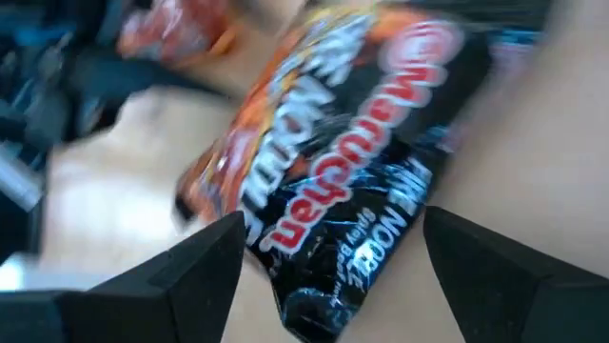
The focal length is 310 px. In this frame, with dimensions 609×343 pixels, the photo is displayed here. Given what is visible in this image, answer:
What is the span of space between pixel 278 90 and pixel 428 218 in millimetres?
76

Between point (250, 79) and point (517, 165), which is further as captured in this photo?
point (250, 79)

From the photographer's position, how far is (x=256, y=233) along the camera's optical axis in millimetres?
120

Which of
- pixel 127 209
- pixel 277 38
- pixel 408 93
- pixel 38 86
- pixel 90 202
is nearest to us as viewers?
pixel 408 93

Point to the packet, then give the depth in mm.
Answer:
[362,162], 106 mm

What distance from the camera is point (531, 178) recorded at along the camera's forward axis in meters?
0.101

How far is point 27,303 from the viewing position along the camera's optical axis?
36 mm

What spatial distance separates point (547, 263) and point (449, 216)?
1.19 inches

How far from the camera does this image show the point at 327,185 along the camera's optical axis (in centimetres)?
10.9

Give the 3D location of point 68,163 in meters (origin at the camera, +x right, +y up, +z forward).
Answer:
(-0.296, 0.011, 0.383)

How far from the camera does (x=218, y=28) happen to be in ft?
0.757

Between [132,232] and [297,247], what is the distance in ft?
0.603

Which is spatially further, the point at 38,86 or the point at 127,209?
the point at 127,209

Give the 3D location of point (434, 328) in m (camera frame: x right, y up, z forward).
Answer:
(0.044, -0.053, 0.104)

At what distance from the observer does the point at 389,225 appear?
0.106 metres

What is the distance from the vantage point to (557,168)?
0.322 feet

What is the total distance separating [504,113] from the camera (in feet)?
0.367
